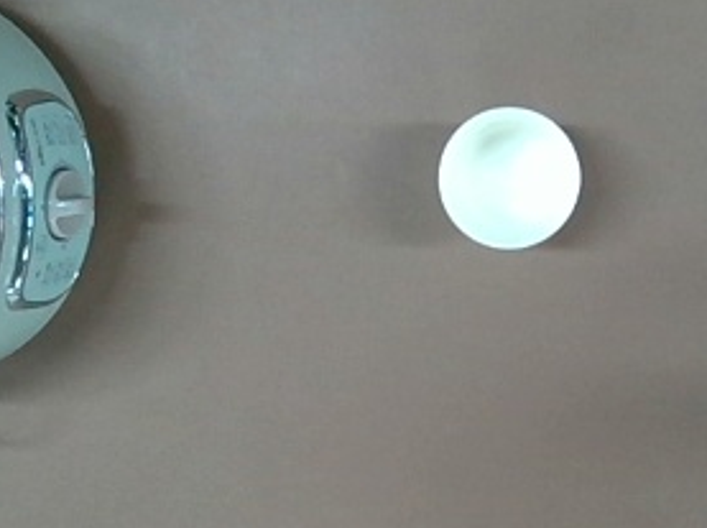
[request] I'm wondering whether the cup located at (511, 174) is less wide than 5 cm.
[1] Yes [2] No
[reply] [2] No
